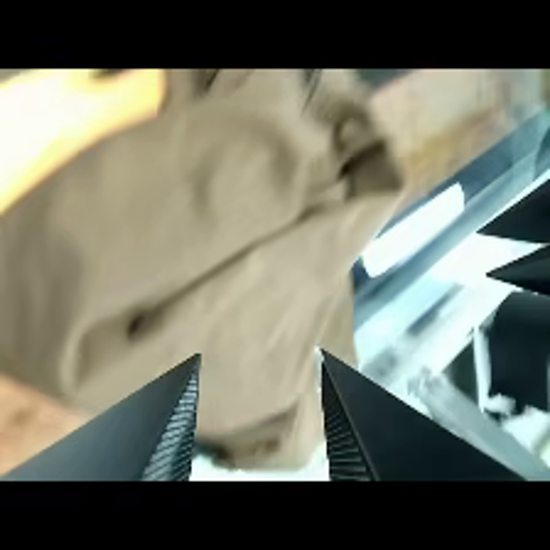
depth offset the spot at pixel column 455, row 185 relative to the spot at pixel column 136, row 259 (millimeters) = 301
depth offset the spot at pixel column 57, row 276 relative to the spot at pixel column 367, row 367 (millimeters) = -277
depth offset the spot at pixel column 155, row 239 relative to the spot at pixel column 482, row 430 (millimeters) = -201
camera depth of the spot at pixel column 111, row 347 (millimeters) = 317
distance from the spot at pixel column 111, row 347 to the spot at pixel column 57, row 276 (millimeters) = 48
